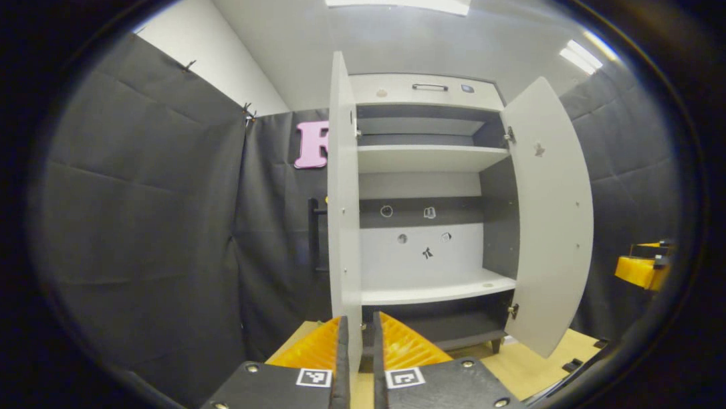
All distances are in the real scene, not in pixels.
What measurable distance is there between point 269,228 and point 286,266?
0.133 meters

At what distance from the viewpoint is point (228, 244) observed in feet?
1.733

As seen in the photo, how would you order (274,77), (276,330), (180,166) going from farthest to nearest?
(274,77) → (276,330) → (180,166)

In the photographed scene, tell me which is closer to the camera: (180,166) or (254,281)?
(180,166)

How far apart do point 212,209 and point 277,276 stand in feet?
0.951

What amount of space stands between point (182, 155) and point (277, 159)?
295mm

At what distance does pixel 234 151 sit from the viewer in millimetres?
595

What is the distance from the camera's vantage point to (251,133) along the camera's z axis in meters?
0.607

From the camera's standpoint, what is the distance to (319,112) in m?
0.634

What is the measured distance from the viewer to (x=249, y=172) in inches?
23.42

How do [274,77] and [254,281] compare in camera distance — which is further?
[274,77]

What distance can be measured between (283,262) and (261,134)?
0.466 m

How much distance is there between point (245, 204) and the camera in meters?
0.579

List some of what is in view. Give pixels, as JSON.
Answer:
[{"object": "shoe cabinet", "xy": [426, 165]}]

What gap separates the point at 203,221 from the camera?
17.77 inches

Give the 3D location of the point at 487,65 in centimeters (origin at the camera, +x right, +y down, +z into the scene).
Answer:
(85.9, -108.6, 98.6)

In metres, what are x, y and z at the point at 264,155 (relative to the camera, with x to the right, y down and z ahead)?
(-0.308, -0.176, 0.606)

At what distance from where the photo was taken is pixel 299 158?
0.614m
